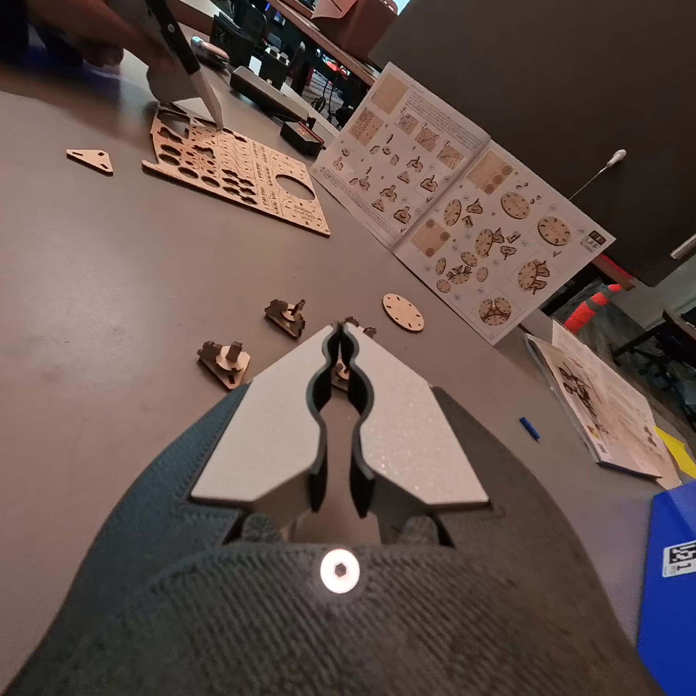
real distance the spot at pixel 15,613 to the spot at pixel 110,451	5.4 cm
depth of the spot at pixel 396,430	8.0 cm
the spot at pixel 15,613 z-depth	9.4 cm
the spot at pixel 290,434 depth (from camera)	7.8 cm
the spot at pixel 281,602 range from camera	4.6 cm
